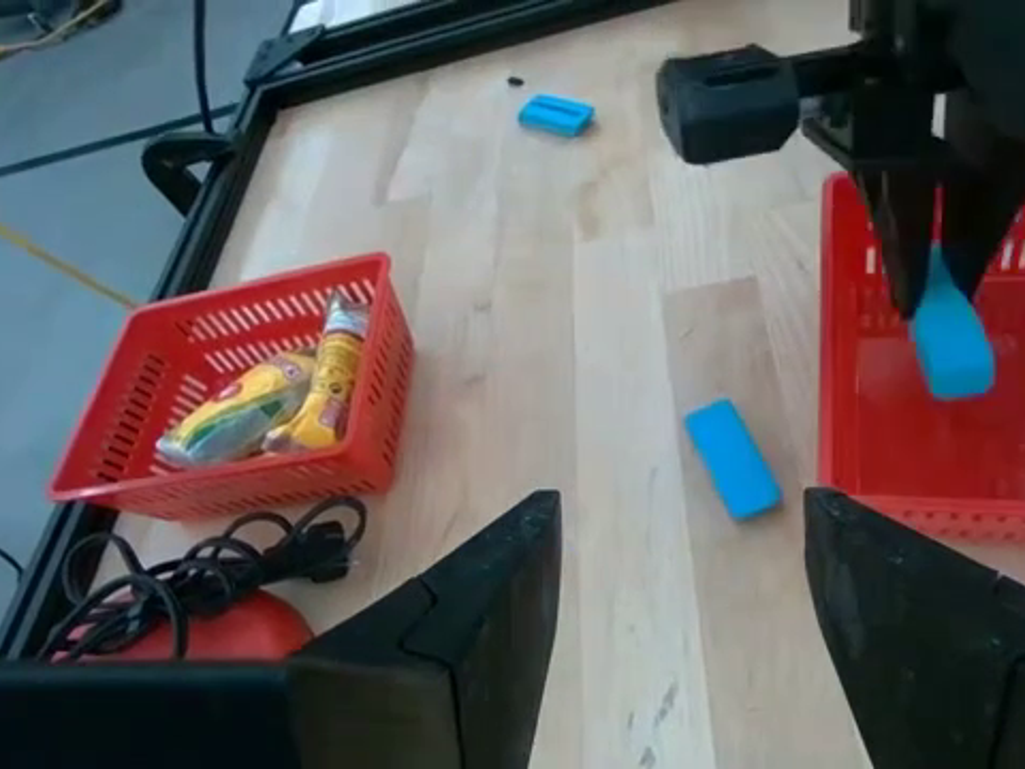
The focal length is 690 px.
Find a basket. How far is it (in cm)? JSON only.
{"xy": [203, 334], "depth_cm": 37.3}
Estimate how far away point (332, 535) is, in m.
0.302
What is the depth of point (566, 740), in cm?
25.0
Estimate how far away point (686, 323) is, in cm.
34.3
